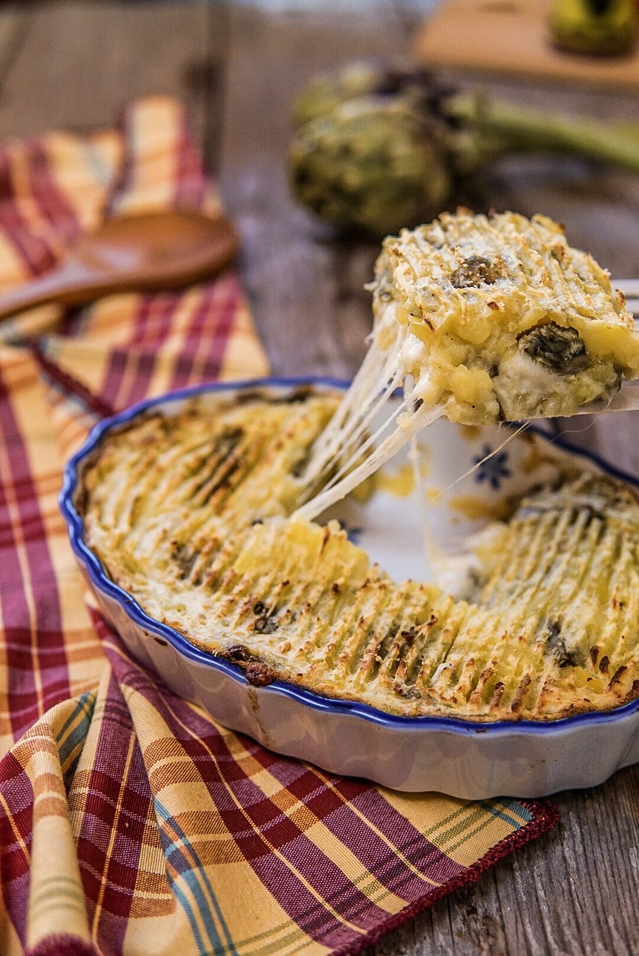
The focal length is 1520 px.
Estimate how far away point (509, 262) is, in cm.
50.1
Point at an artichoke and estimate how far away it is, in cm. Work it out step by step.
Position in the image: (370, 164)
Edges: (290, 162), (445, 164)
Size in the image = sqrt((445 - 290)^2 + (164 - 162)^2) = 155 px
Physical size ≈ 7.4 cm
Depth = focal length * physical size / size in the image = 1520 * 7.4 / 155 = 72.6 cm
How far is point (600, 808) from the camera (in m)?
0.488
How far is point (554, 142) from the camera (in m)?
0.815
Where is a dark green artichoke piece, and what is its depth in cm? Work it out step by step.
Position in the image: (555, 348)
Edges: (520, 335), (589, 361)
Size in the image = sqrt((589 - 520)^2 + (361 - 335)^2) = 74 px
Physical size ≈ 2.3 cm
Depth = focal length * physical size / size in the image = 1520 * 2.3 / 74 = 47.2 cm
